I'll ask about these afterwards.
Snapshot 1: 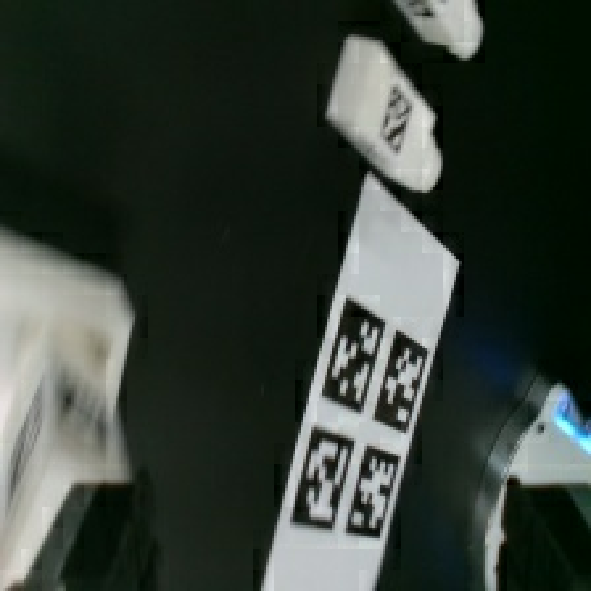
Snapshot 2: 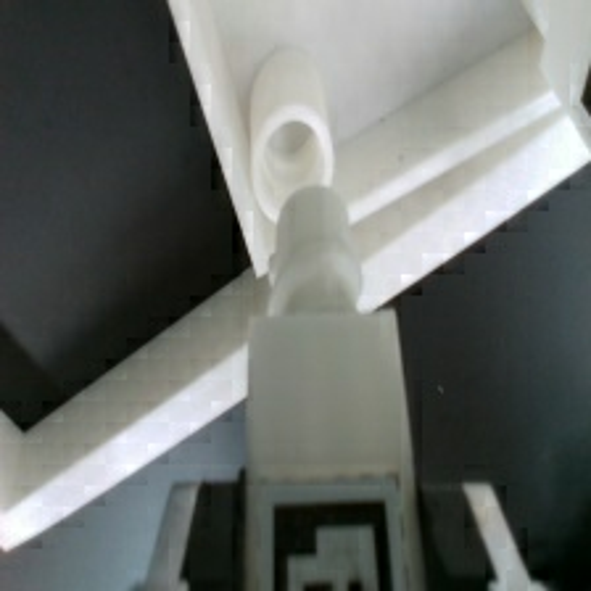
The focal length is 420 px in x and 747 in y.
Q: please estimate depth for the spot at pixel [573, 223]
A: 0.239 metres
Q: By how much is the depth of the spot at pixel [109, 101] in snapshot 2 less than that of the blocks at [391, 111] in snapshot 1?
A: 0.088 metres
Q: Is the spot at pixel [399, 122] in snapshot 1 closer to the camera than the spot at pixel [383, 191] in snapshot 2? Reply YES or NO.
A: NO
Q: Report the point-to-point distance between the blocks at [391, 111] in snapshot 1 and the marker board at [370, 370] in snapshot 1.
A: 0.128 metres
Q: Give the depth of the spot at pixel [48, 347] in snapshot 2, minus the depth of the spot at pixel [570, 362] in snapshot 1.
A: -0.329 metres
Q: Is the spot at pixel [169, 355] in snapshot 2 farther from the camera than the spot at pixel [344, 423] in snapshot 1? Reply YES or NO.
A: NO
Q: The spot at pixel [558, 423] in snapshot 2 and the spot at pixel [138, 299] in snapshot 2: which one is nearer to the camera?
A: The spot at pixel [138, 299] in snapshot 2
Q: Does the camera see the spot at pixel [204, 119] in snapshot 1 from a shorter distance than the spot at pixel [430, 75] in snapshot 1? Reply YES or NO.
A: YES
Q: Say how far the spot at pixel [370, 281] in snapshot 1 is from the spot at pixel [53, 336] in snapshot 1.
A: 0.218 metres
